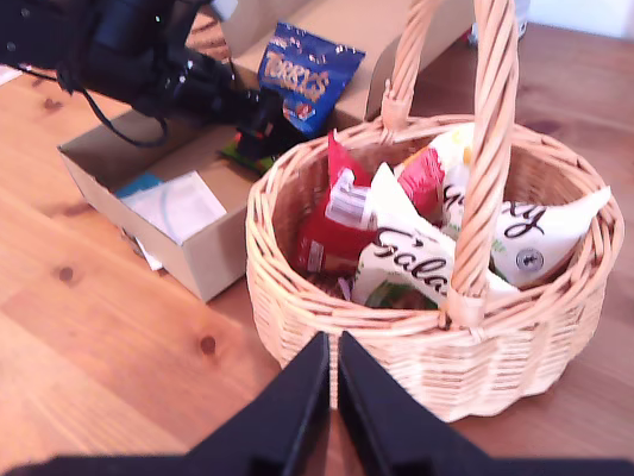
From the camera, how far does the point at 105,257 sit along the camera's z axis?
0.47 m

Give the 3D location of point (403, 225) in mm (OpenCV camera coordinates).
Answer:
(50, -7, 310)

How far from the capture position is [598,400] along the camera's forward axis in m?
0.34

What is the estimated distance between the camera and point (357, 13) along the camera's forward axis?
1.874 feet

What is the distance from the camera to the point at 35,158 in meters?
0.59

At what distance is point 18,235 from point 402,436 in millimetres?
513

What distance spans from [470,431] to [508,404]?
1.23 inches

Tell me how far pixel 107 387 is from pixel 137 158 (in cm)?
24.2

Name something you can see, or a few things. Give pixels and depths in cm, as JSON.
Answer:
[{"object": "basket", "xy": [317, 292], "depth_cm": 27.8}, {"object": "white card", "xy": [180, 201], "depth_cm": 50.6}]

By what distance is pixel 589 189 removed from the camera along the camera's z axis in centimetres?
30.6

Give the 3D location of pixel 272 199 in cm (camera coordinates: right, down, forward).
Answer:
(-2.7, -2.4, 32.7)

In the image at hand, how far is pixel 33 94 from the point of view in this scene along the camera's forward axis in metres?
0.69

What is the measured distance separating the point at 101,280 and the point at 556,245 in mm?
353

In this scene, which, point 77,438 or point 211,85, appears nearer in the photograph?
point 77,438

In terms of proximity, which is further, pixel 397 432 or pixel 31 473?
pixel 397 432

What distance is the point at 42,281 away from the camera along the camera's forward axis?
46.1 centimetres

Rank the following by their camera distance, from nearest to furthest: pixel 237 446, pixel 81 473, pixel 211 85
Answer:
1. pixel 81 473
2. pixel 237 446
3. pixel 211 85

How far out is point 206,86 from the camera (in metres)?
0.41
